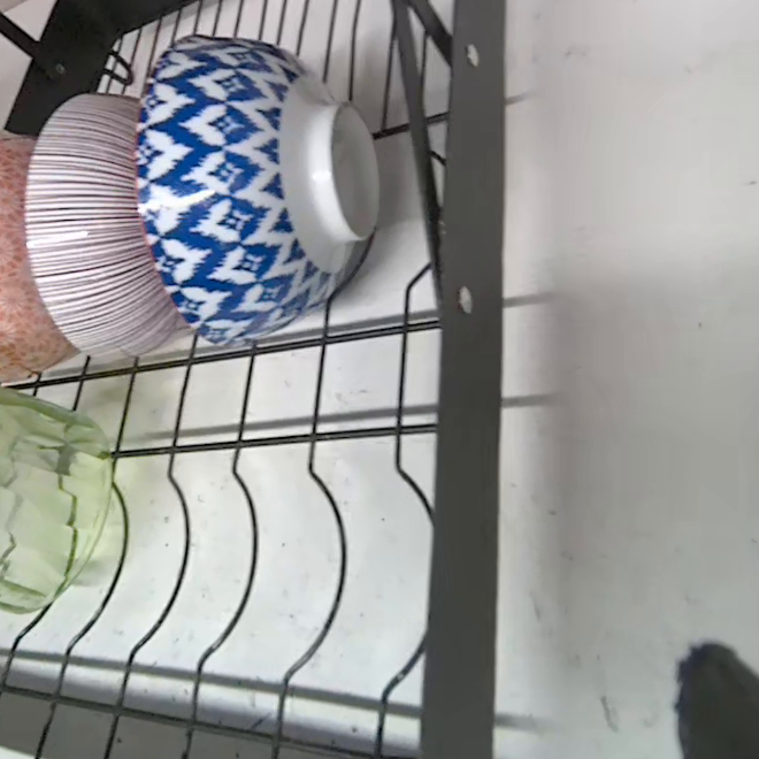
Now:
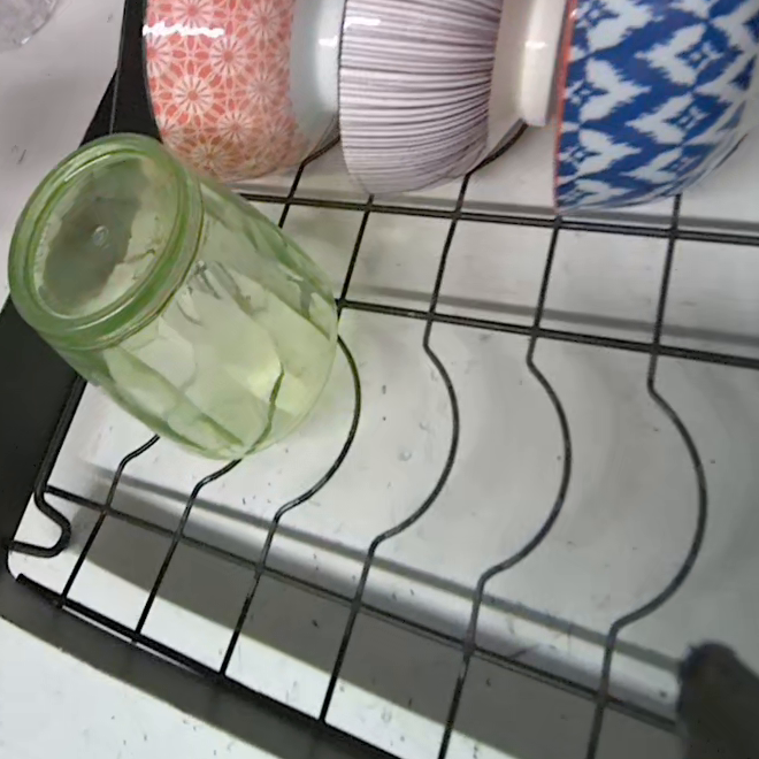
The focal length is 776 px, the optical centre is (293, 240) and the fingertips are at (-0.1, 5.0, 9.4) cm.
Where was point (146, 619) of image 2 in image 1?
out of view
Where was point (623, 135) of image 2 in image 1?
[212, 285]
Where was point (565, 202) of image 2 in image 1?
[221, 339]
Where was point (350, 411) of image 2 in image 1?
[125, 544]
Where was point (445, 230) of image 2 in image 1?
[183, 375]
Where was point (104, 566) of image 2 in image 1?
out of view
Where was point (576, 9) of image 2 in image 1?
[144, 208]
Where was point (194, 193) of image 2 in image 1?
out of view
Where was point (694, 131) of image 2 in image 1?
[261, 270]
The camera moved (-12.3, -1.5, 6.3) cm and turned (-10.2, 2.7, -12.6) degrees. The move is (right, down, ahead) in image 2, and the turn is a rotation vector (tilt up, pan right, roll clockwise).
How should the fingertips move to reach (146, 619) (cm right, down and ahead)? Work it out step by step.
In image 1: out of view, so can't triangulate
Depth ≈ 26.4 cm
Right of the camera ≈ -5.0 cm
Down from the camera ≈ 12.1 cm
From the fingertips = (right, down, depth) - fingertips = (-5.0, 12.1, 26.4) - (-0.1, 5.0, 9.4) = (-4.9, 7.1, 17.0) cm
Would the fingertips close on that exact spot? no
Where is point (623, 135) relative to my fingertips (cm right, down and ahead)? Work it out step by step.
In image 1: (212, 285)
Lens distortion: small
Corrected for the turn = (212, 285) rotated by (10.2, -2.7, 12.6) degrees = (182, 124)
Parallax in x = 182 - 623 = -441 px
Pixels from centre = 182 - 293 = -111 px
Depth = (focal length * move right - pixels from centre * move ahead) / parallax = (776 * (-12.3) - (-111) * 6.3) / (-441) = (-9544.8 - (-699.3)) / (-441) = -8845.5 / (-441) = 20.1 cm
Right of the camera ≈ 8.5 cm
Down from the camera ≈ -2.5 cm
From the fingertips = (right, down, depth) - fingertips = (8.5, -2.5, 20.1) - (-0.1, 5.0, 9.4) = (8.6, -7.5, 10.7) cm
Would the fingertips close on that exact spot? no
